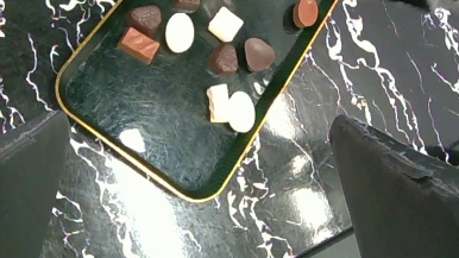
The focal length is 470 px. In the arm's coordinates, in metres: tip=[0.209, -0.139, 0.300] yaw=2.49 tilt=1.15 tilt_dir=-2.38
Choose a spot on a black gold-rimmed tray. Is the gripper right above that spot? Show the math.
Black gold-rimmed tray: at (148, 111)
Going straight down, the gripper lands at: (94, 162)
Error right in the image: about 0.046 m
Error up in the image: about 0.049 m
Image right, in the arm's axes = (cos(yaw), sin(yaw)) = (cos(2.49), sin(2.49)) = (-0.795, 0.606)
Image up, in the arm's axes = (-sin(yaw), cos(yaw)) = (-0.606, -0.795)
Move = error right * image right + error up * image up = 0.046 * (-0.795, 0.606) + 0.049 * (-0.606, -0.795) = (-0.066, -0.011) m
New position = tip + move = (0.209, -0.139) + (-0.066, -0.011) = (0.143, -0.150) m
Distance to move = sqrt((-0.066)^2 + (-0.011)^2) = 0.067 m
Lined up (within 0.02 m)? 0.067 >= 0.02, so no
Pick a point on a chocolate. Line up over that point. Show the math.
Chocolate: at (258, 54)
Going straight down, the gripper lands at: (94, 162)
Error right in the image: about 0.152 m
Error up in the image: about 0.109 m
Image right, in the arm's axes = (cos(yaw), sin(yaw)) = (cos(2.49), sin(2.49)) = (-0.795, 0.606)
Image up, in the arm's axes = (-sin(yaw), cos(yaw)) = (-0.606, -0.795)
Move = error right * image right + error up * image up = 0.152 * (-0.795, 0.606) + 0.109 * (-0.606, -0.795) = (-0.187, 0.005) m
New position = tip + move = (0.209, -0.139) + (-0.187, 0.005) = (0.022, -0.134) m
Distance to move = sqrt((-0.187)^2 + 0.005^2) = 0.187 m
Lined up to begin with (within 0.02 m)? 0.187 >= 0.02, so no
